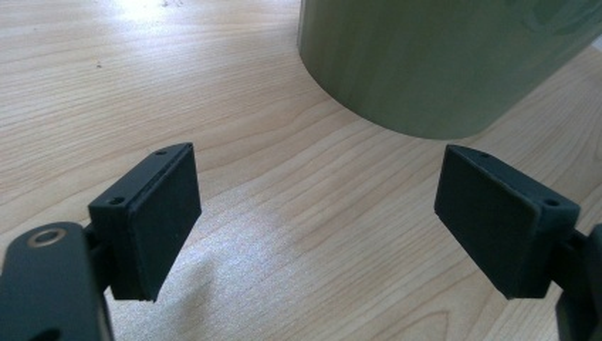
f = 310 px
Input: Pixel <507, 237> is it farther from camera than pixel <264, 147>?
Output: No.
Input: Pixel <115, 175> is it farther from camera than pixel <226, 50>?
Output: No.
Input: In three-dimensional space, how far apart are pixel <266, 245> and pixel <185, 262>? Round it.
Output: About 3 centimeters.
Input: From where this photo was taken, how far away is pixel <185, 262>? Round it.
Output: About 13 centimeters.
